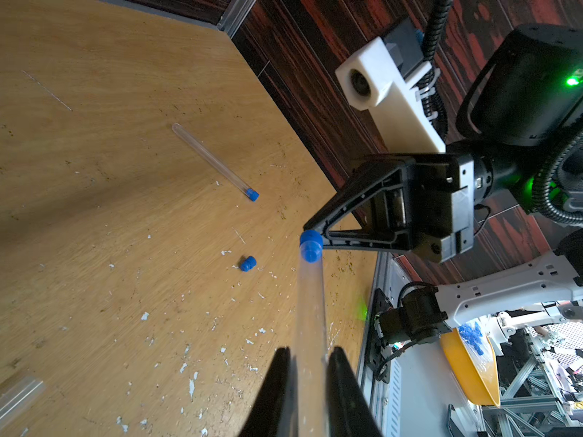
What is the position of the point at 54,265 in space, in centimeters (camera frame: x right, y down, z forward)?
(-20.4, 3.8, 22.4)

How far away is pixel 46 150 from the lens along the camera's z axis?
10.20 inches

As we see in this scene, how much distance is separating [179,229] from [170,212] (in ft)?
0.080

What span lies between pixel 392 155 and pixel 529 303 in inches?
16.07

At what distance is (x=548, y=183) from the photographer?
183mm

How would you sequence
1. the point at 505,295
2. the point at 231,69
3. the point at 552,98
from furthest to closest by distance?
the point at 231,69, the point at 505,295, the point at 552,98

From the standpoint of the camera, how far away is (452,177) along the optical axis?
15.6 cm

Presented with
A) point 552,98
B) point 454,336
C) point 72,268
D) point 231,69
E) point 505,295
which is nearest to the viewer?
point 552,98

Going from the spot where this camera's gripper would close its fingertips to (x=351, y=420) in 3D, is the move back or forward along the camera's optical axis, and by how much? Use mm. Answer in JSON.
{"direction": "back", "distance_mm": 35}

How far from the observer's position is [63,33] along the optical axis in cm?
33.2

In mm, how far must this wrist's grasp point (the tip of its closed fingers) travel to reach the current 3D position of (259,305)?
272

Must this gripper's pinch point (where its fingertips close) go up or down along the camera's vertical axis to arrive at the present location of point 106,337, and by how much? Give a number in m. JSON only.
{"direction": "down", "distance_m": 0.047}

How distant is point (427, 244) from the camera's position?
0.174 metres

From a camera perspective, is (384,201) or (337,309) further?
(337,309)

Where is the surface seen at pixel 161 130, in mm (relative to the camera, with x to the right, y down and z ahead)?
(-187, -119, 369)

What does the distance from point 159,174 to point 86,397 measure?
0.754 feet

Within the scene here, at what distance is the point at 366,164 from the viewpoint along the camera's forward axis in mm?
182

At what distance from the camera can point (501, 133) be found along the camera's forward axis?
171 mm

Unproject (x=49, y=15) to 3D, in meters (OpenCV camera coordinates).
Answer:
(-0.302, -0.238, 0.329)

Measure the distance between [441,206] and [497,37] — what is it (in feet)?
1.899

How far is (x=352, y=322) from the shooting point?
49.1cm

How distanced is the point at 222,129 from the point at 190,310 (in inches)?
12.38

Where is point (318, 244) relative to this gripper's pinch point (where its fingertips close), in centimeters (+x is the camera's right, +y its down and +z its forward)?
(1.1, -3.6, 5.3)

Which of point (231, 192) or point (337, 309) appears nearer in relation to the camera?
point (231, 192)

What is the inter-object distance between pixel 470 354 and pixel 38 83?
1.084 m

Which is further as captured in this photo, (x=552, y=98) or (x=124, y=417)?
(x=124, y=417)

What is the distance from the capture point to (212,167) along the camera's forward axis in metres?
0.410
